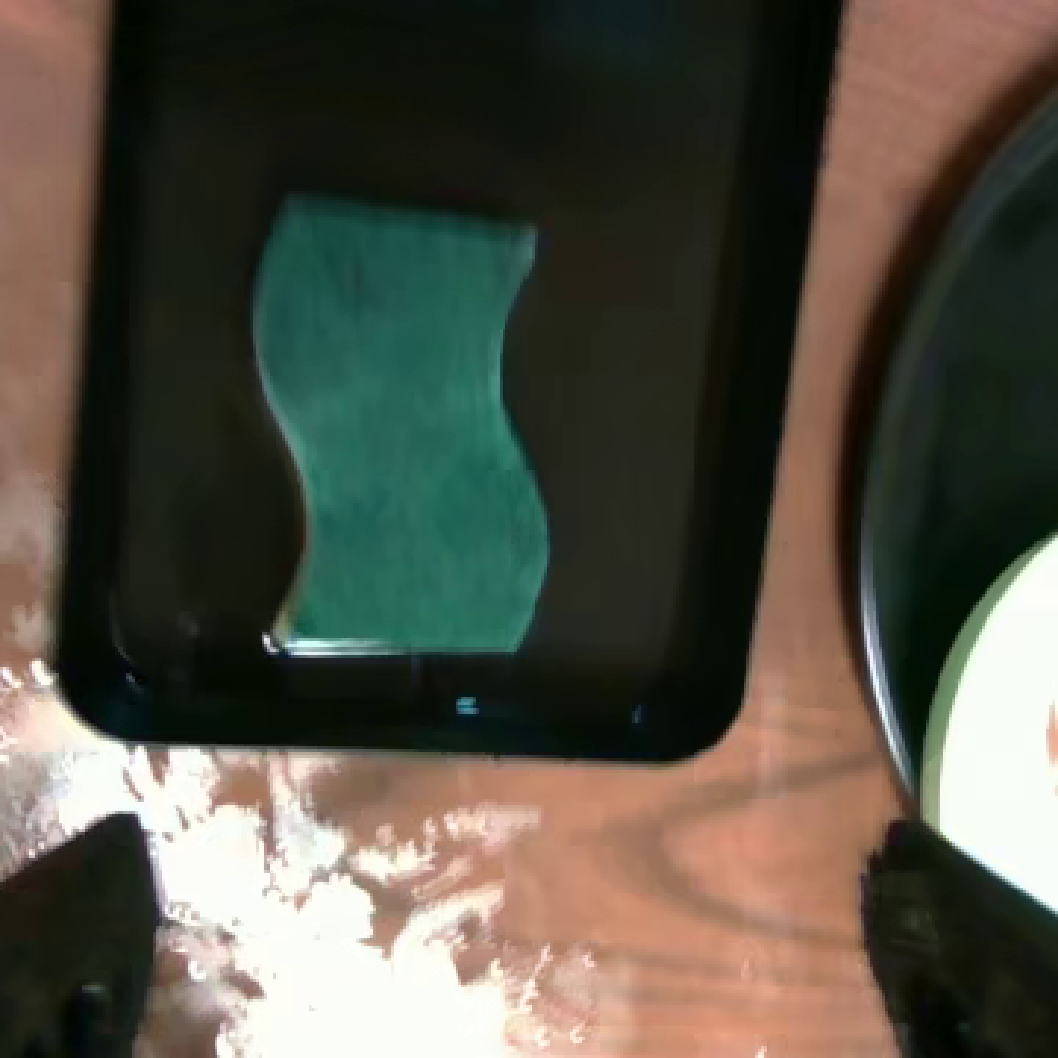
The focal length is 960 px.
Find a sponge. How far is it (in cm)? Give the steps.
Pixel: (404, 427)
Edge pixels: (391, 205), (410, 655)
Size in pixels = sqrt((410 - 391)^2 + (655 - 205)^2) = 450 px
Physical size ≈ 12.7 cm
Distance = focal length * physical size / size in pixels = 960 * 12.7 / 450 = 27.1 cm
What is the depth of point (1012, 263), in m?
0.315
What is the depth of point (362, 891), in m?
0.295
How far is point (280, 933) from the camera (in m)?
0.290
